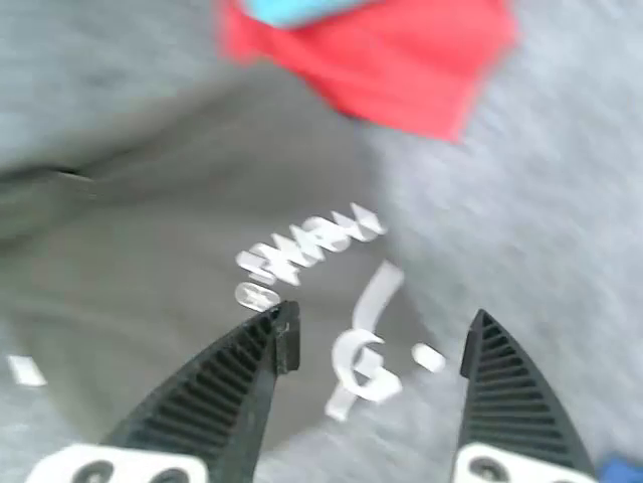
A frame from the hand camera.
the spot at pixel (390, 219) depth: 21.3 cm
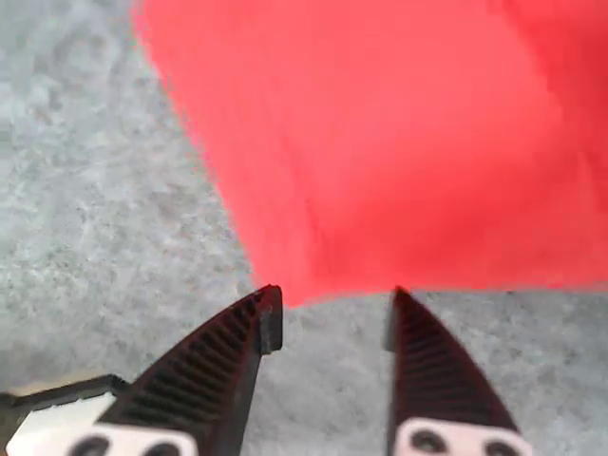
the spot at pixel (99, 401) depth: 19.5 cm
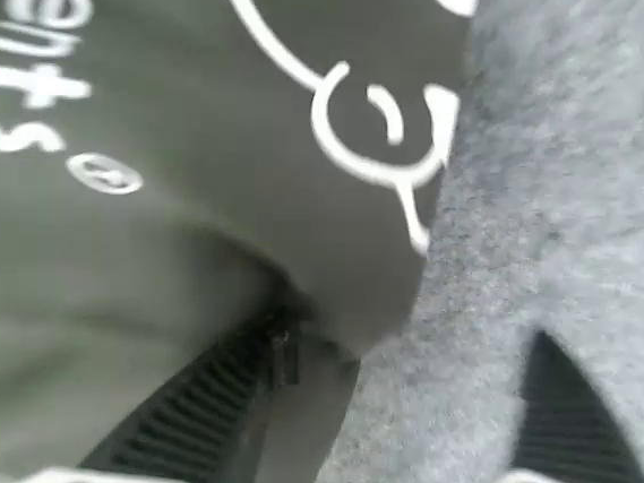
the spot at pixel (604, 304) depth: 15.6 cm
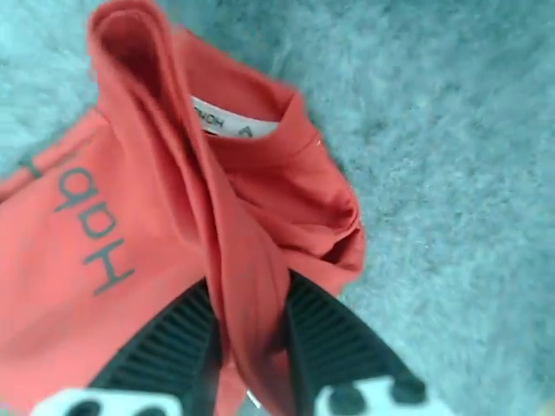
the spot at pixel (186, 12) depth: 16.5 cm
